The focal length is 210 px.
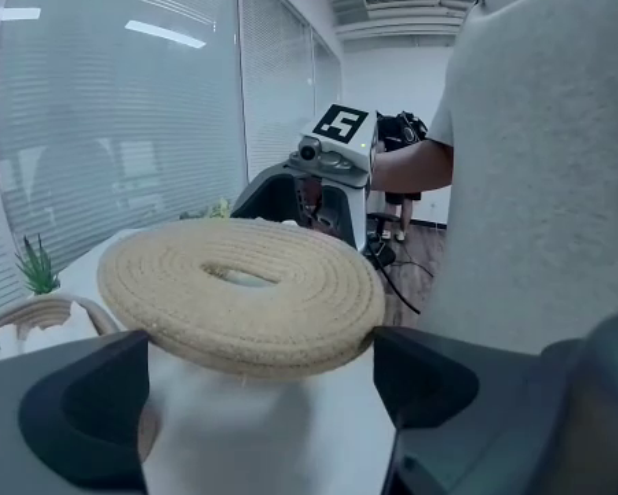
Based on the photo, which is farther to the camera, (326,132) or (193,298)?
(326,132)

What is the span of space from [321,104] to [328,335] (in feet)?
7.70

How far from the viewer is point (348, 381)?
0.18m

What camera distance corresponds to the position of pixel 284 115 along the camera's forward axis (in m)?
1.32

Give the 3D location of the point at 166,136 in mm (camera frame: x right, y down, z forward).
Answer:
(-532, -427, 602)

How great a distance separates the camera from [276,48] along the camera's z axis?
1055 millimetres

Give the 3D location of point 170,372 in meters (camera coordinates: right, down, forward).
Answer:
(-0.135, 0.134, 0.167)

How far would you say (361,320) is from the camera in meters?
0.11

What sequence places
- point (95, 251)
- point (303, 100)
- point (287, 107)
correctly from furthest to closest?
point (303, 100), point (287, 107), point (95, 251)

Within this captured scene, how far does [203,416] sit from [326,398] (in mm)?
108

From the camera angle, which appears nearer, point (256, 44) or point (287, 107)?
point (256, 44)

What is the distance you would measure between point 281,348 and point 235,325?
0.98 inches

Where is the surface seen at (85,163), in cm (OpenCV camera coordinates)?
(-65.8, -24.6, 36.6)

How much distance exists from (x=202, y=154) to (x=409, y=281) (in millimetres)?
1792

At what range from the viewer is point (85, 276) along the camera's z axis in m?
0.27

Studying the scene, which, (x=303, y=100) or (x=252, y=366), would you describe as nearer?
(x=252, y=366)

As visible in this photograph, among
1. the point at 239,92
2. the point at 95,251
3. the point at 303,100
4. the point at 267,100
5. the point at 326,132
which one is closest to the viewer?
the point at 326,132

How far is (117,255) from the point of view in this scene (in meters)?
0.10

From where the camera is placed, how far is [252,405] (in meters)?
0.15

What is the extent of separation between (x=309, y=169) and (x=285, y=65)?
1579mm

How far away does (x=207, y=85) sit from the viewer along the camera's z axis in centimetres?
69.7

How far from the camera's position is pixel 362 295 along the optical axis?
0.417 feet

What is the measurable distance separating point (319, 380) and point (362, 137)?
254 mm
